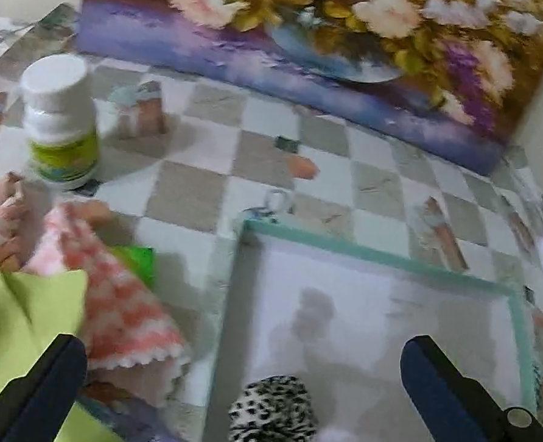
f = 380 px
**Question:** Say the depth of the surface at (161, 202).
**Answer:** about 0.294 metres

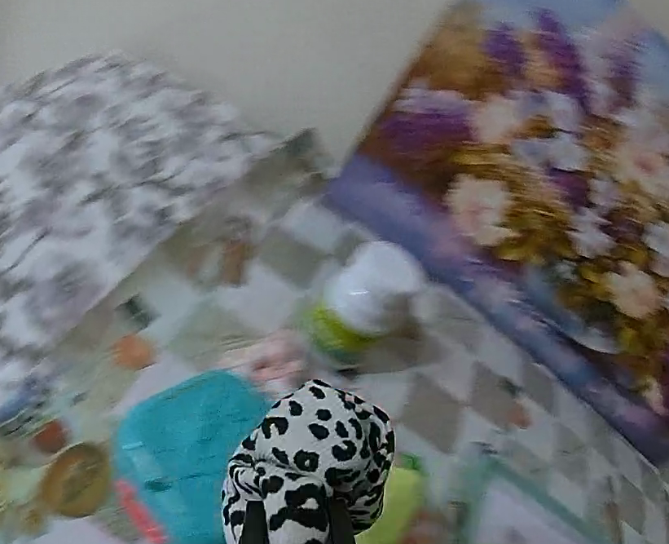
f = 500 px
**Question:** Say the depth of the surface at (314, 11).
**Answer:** about 0.547 metres

